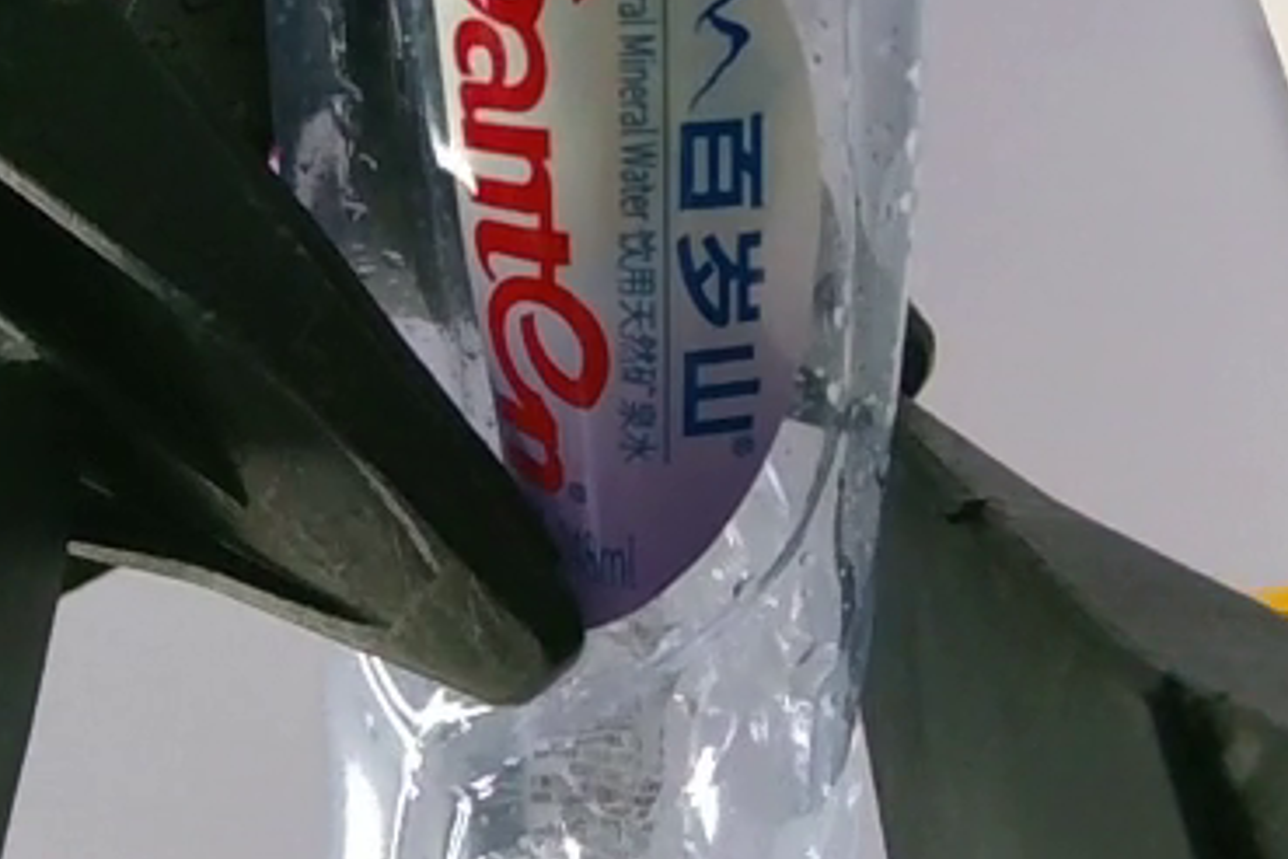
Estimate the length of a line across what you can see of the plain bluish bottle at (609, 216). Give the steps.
Physical size ≈ 4.8 cm
Opposite edges: (319, 216), (909, 216)
Size in the image = 909 - 319 = 590 px
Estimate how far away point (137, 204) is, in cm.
12.0
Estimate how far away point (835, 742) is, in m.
0.127
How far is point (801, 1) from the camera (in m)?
0.102
